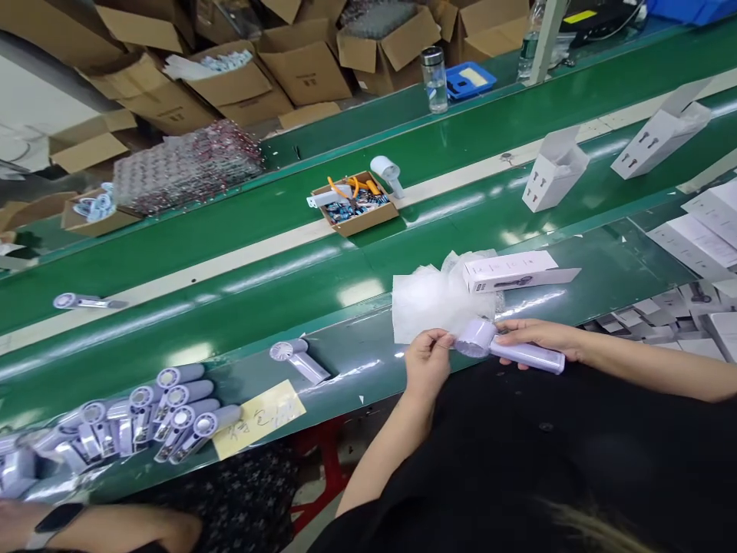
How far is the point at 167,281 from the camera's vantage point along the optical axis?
957mm

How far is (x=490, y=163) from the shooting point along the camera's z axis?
0.665 meters

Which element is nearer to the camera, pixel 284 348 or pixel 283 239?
pixel 284 348

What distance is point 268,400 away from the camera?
66.9 centimetres

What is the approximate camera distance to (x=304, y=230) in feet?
2.754

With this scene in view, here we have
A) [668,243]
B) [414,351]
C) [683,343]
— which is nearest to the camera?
[414,351]

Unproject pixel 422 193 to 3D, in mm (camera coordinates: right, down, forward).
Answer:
(162, -335, 719)

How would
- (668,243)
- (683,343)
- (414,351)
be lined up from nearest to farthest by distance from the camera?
(414,351), (668,243), (683,343)

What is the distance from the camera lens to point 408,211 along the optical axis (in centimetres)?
77.0

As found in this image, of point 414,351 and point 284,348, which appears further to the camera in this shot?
point 284,348

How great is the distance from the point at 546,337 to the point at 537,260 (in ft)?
0.925

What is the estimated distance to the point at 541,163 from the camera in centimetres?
43.4

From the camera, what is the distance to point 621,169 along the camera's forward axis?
501mm

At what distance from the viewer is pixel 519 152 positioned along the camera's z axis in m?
0.647

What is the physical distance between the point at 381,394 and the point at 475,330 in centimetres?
35.6

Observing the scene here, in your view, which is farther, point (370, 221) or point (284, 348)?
point (370, 221)

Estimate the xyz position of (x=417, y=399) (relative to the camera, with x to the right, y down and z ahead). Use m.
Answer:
(0.063, 0.214, 0.312)

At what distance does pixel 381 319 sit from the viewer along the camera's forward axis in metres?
0.614

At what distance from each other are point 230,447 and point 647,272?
1120mm

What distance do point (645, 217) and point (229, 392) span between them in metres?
1.217

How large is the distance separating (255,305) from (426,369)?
2.118ft

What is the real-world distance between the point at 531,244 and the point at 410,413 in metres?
0.559

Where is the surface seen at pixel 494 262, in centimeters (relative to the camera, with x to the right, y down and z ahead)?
(27.4, -4.2, 48.0)
